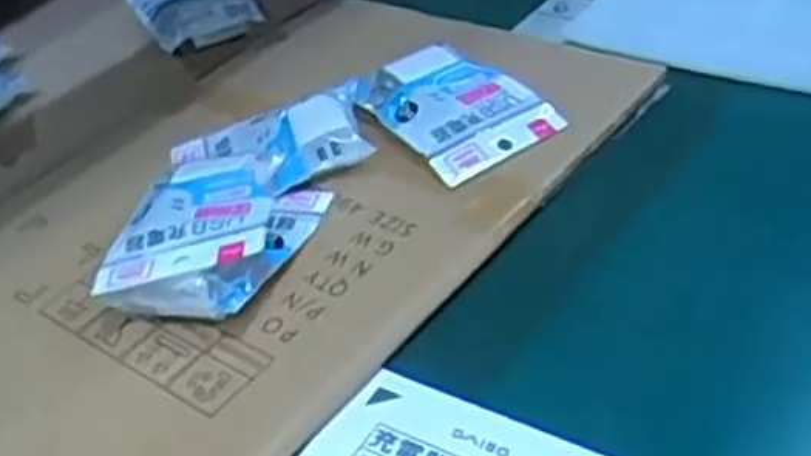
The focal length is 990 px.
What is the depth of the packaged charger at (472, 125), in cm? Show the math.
Opposite edges: (353, 95), (566, 125)
Real size ≈ 14.8 cm
Apparent size = √((566 − 353)² + (125 − 95)²) = 215 px
Distance from the camera = focal length × real size ÷ apparent size = 990 × 14.8 ÷ 215 = 68.1 cm
